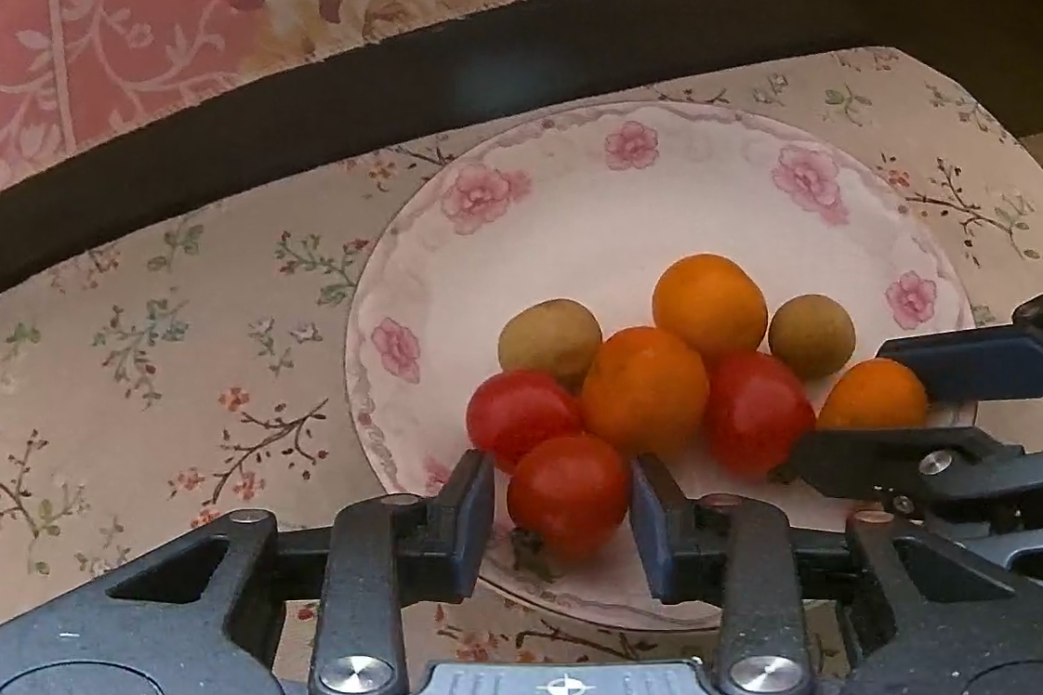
In image coordinates, is the small red tomato @ (760, 409) located right or left of the large tomato @ (569, 488)? -> Right
Which is true of the large tomato @ (569, 488) compared with the floral plate @ (579, 203): it is farther from the camera, or it is closer to the camera? -> Closer
Is the large tomato @ (569, 488) narrower than 1.2 centimeters or not? Yes or no? -> No
To place the floral plate @ (579, 203) at the small red tomato @ (760, 409), which direction across the image would it travel, left or right? -> Right
Is the small red tomato @ (760, 409) more than 7 centimeters in width? Yes or no? -> No
